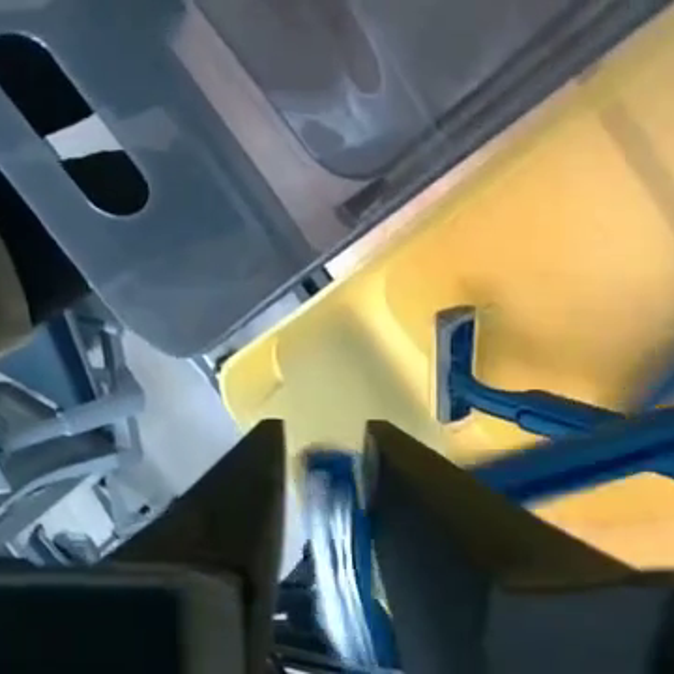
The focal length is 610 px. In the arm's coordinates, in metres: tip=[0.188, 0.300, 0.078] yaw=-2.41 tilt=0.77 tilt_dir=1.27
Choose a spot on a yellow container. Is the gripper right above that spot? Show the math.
Yellow container: pixel (605, 223)
Going straight down, the gripper lands at: (522, 241)
Gap right in the picture ≈ 0.017 m
Gap up in the picture ≈ 0.012 m
Picture right, in the arm's axes = (cos(yaw), sin(yaw)) = (cos(-2.41), sin(-2.41)) = (-0.744, -0.668)
Picture up, in the arm's axes = (-sin(yaw), cos(yaw)) = (0.668, -0.744)
Move = gap right × picture right + gap up × picture up = 0.017 × (-0.744, -0.668) + 0.012 × (0.668, -0.744) = (-0.005, -0.020) m
Target = tip + move = (0.188, 0.300) + (-0.005, -0.020) = (0.183, 0.280) m
Distance to move = √((-0.005)² + (-0.020)²) = 0.021 m
Lined up (within 0.02 m)? 0.021 ≥ 0.02, so no
